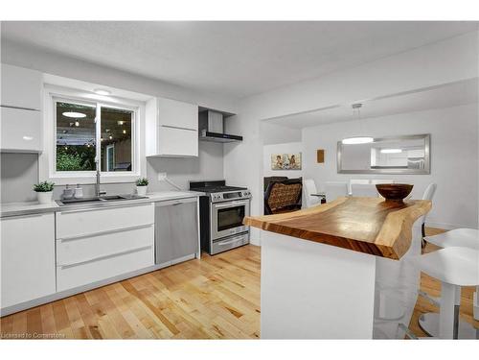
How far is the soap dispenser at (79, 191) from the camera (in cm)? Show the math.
Endpoints: (78, 184), (78, 198)
Real size: about 15.5 cm
Size in the image = 198 - 184 = 14 px
Focal length: about 240 px
Depth = focal length * real size / size in the image = 240 * 15.5 / 14 = 265.7 cm
